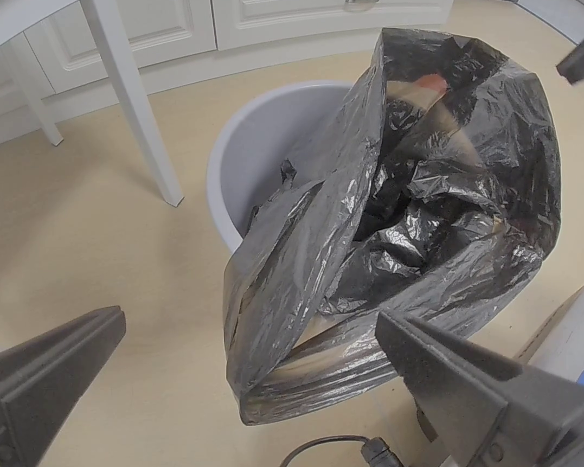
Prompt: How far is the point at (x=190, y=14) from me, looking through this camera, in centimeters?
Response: 44.5 cm.

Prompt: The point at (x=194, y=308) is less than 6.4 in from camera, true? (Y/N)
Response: N.

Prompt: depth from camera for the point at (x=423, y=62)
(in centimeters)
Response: 18.1 cm.

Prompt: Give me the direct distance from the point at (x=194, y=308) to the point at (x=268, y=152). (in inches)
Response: 9.8 in.

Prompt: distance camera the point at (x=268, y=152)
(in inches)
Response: 10.5 in.

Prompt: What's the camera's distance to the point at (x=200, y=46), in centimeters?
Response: 52.2 cm.

